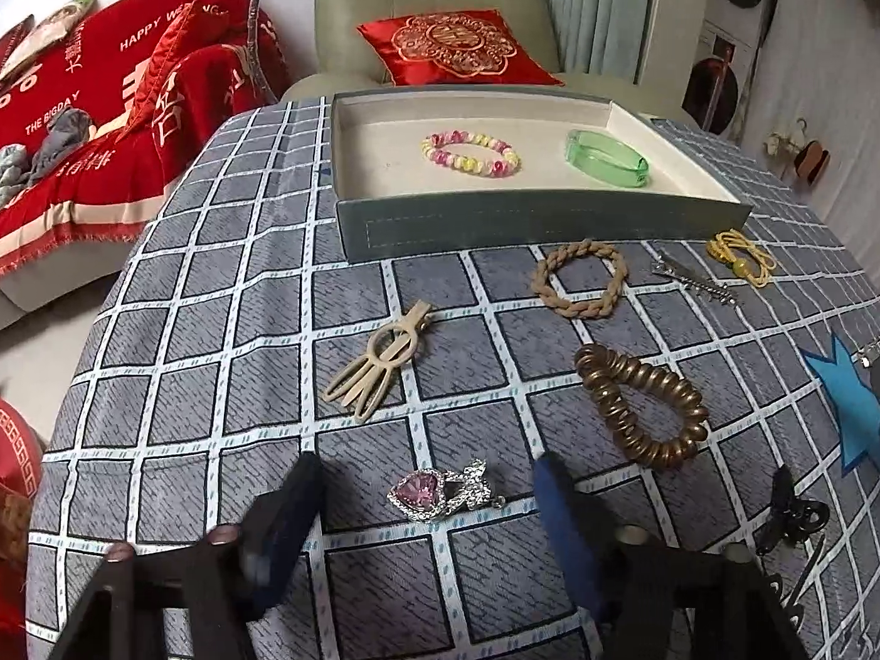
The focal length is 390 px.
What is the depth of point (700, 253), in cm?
20.5
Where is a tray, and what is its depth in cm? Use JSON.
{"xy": [401, 204], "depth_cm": 16.2}
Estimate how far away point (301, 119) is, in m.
0.334
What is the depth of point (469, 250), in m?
0.191
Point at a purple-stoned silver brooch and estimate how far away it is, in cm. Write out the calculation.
Pixel: (422, 496)
Endpoints: (440, 470), (449, 515)
Size in pixels = sqrt((449 - 440)**2 + (515 - 470)**2) = 46 px
Physical size ~ 1.4 cm
Distance from the camera = focal length * physical size / size in pixels = 390 * 1.4 / 46 = 11.9 cm
